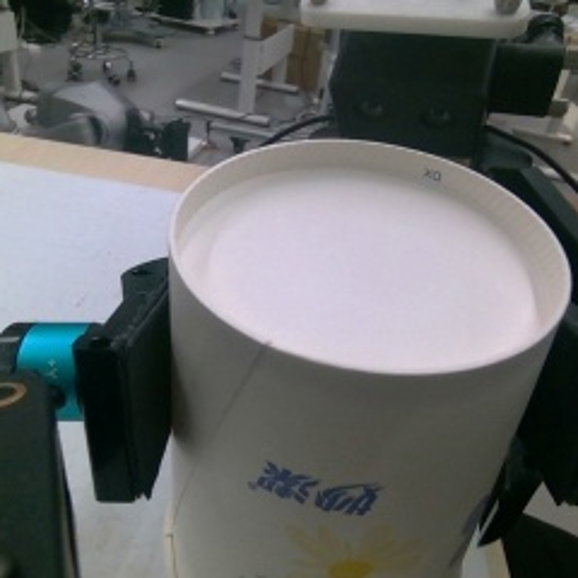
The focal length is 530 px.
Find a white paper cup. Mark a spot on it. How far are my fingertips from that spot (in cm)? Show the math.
Where the fingertips would meet: pixel (331, 323), depth ≈ 11.4 cm
White paper cup: pixel (369, 273), depth ≈ 8.0 cm
Forward = object depth − fingertip depth = 8.0 − 11.4 = -3.4 cm
Right of the fingertips ≈ 0.3 cm
Down from the fingertips ≈ -1.0 cm
Straight-line distance = √(forward² + right² + down²) = √((-3.4)² + 0.3² + (-1.0)²) = 3.6 cm
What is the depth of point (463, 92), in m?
0.129
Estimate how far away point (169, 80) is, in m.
3.126
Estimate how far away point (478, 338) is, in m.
0.072
